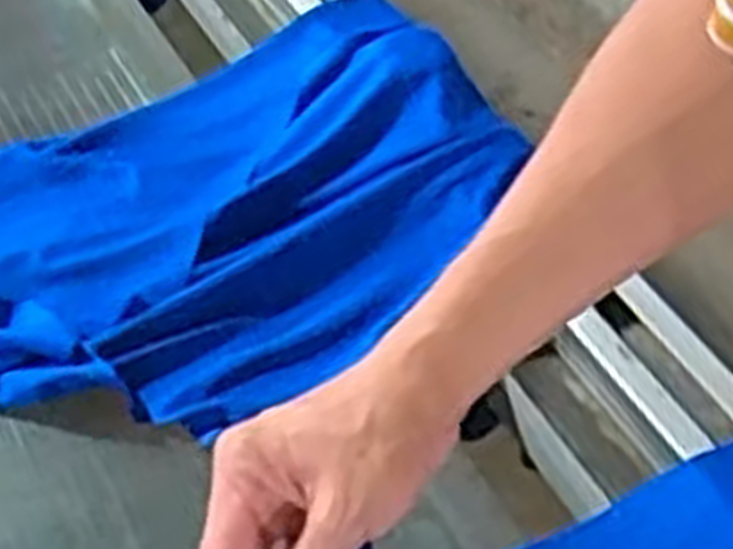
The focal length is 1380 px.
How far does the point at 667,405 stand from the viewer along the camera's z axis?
27.68 inches

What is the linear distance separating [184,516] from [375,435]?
14.4cm

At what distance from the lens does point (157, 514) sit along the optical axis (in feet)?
2.181

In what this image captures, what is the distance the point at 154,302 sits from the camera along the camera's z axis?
734mm

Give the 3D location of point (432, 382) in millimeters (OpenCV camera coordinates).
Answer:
(25, 42, 570)

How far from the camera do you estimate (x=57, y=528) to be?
662mm

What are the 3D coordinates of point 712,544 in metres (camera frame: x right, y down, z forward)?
(0.148, 0.117, 0.656)

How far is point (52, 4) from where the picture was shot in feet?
3.016

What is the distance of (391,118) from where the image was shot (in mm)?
801

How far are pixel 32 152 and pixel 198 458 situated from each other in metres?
0.230

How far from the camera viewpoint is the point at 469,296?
56.3cm

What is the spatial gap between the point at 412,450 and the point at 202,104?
329 mm

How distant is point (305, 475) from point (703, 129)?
0.205 metres

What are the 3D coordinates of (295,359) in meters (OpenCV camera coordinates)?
(-0.038, 0.044, 0.730)

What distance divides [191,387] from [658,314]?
0.763 feet

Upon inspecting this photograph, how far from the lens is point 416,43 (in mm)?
813

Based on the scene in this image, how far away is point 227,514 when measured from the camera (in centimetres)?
57.2
